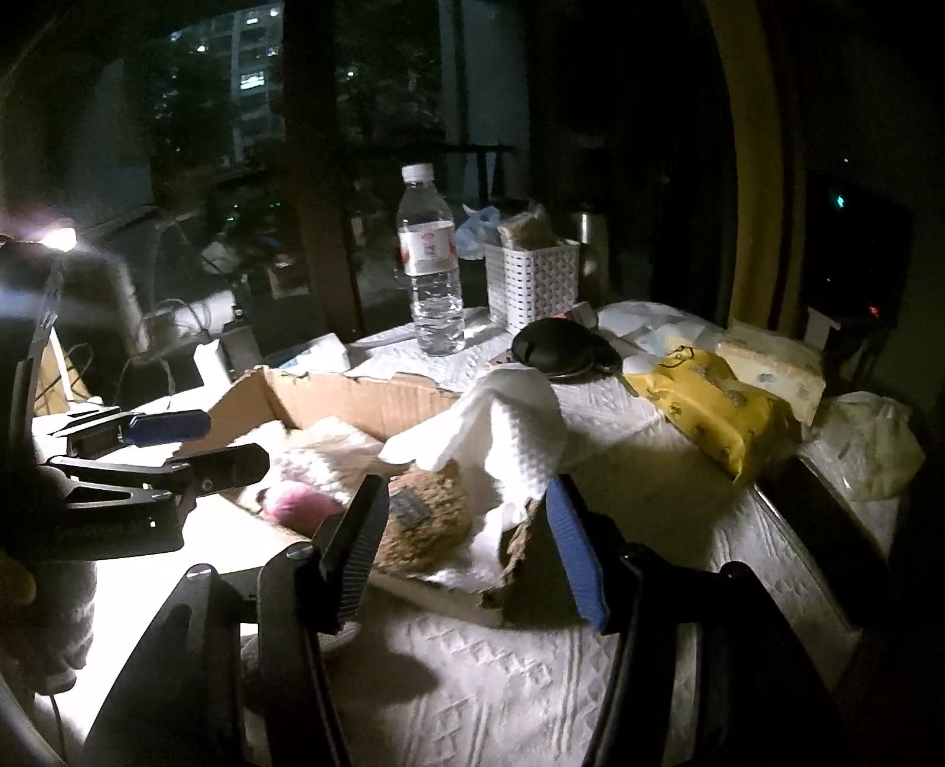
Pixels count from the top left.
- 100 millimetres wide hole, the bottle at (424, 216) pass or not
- yes
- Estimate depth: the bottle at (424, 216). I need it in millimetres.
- 353 millimetres
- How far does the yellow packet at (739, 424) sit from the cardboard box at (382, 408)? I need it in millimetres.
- 275 millimetres
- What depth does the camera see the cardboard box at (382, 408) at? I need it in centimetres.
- 26.8 centimetres
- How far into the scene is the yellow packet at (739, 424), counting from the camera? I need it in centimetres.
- 21.9 centimetres
